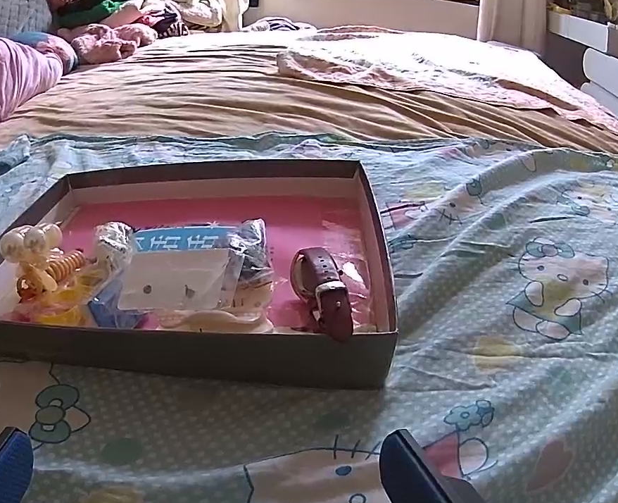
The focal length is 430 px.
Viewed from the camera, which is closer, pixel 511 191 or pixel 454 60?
pixel 511 191

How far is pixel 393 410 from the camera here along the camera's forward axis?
0.220 metres

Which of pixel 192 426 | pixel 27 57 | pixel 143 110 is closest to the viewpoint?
pixel 192 426

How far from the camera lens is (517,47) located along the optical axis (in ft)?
7.584

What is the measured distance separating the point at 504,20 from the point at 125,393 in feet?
9.614

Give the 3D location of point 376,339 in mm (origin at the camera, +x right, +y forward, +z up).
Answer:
(35, 212, -43)

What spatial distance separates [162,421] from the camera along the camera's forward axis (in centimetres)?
20.7

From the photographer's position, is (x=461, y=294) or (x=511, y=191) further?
(x=511, y=191)

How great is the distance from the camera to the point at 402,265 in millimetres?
322

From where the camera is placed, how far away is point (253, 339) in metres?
0.211

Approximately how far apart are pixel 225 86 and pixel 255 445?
0.770 metres

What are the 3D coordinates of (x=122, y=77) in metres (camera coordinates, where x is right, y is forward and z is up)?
(-0.492, 1.069, 0.509)

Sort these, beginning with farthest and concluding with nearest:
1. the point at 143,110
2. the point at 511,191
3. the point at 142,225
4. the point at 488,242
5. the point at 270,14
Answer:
the point at 270,14 → the point at 143,110 → the point at 511,191 → the point at 142,225 → the point at 488,242

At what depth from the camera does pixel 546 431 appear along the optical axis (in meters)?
0.196

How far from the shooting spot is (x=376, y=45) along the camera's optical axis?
1.241m

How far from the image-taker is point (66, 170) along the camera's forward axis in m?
0.510

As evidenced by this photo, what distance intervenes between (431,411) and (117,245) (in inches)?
9.07

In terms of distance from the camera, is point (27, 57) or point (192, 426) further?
point (27, 57)

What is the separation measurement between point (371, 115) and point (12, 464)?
0.638m

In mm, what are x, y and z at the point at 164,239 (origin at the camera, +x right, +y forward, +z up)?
(-120, 347, 11)

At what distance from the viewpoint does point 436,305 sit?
288mm

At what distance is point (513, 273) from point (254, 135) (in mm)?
364

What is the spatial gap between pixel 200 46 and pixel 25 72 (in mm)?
626
